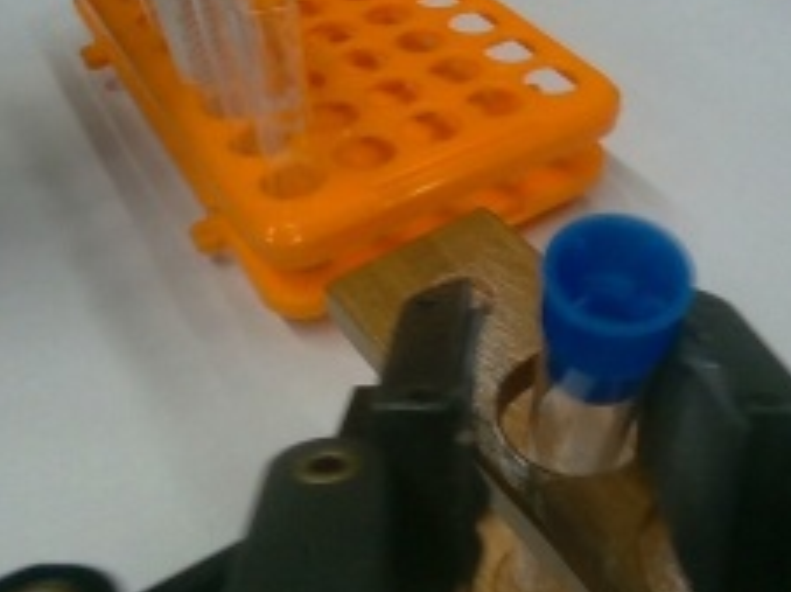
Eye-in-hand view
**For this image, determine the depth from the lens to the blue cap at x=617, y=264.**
74 mm.

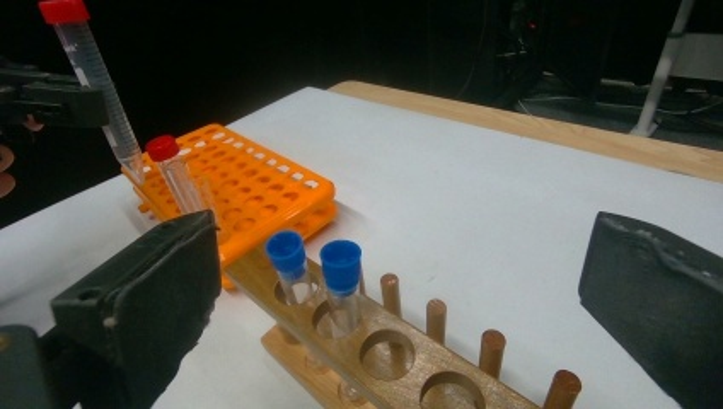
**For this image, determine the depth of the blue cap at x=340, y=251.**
148 mm.

